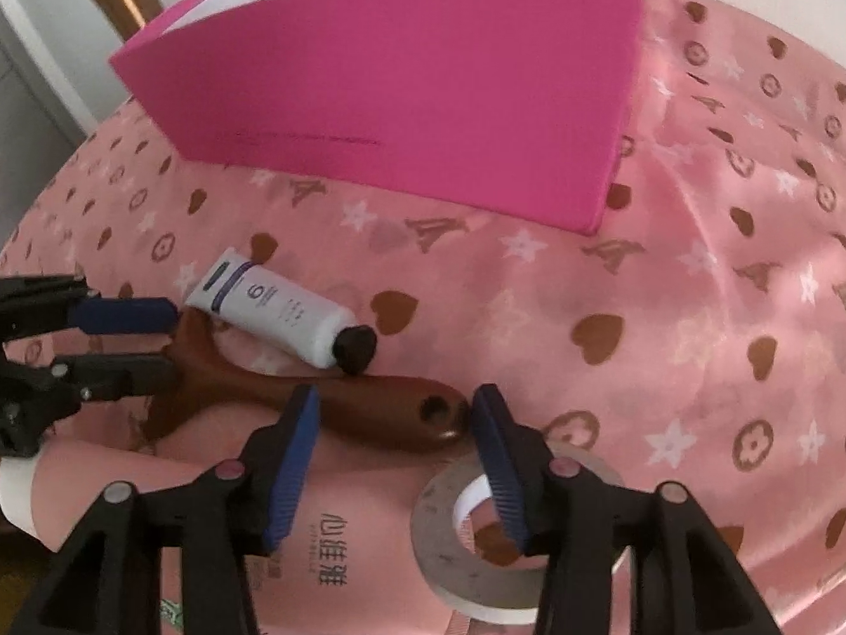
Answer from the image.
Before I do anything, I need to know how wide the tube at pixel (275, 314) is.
0.024 meters.

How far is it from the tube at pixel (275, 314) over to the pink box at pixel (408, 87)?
0.095 meters.

